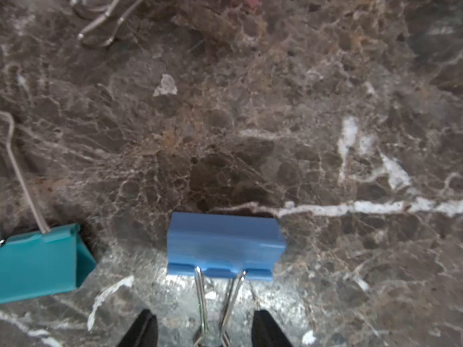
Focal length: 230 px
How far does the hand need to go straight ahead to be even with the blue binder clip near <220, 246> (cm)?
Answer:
Approx. 1.8 centimetres.
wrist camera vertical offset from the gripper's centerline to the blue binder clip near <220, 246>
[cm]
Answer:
2.2 centimetres up.
